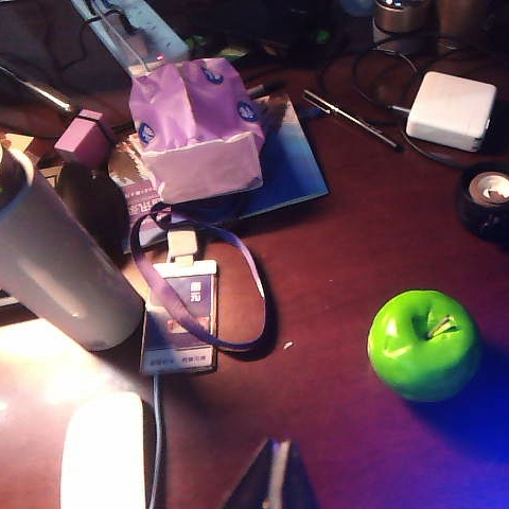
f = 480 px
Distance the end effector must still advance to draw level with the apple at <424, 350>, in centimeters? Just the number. 19.2
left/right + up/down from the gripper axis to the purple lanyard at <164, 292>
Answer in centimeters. left 13.7, down 15.7
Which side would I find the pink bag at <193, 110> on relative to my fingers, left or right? left
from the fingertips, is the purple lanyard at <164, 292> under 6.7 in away No.
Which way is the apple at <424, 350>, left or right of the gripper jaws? right
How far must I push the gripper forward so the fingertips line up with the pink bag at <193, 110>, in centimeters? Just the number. 37.2
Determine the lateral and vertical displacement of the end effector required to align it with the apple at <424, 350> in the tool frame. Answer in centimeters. right 7.5, down 13.6
